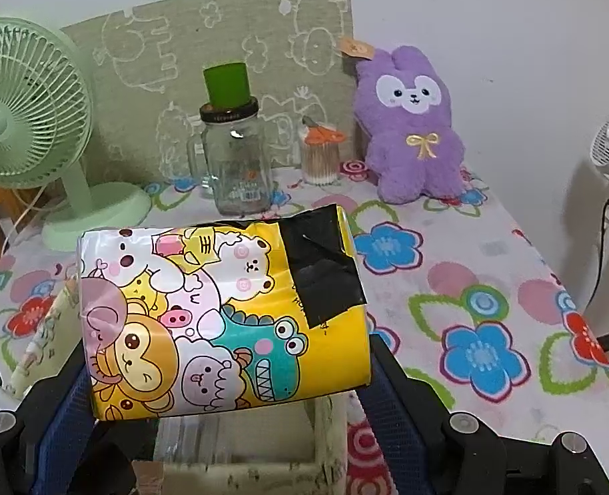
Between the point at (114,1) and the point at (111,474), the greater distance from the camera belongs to the point at (114,1).
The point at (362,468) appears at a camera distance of 10 in.
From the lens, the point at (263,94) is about 23 in away.
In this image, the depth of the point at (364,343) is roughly 4 in.
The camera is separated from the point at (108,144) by 23 in.
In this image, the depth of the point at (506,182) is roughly 27 in.
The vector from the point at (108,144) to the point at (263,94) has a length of 10 in.
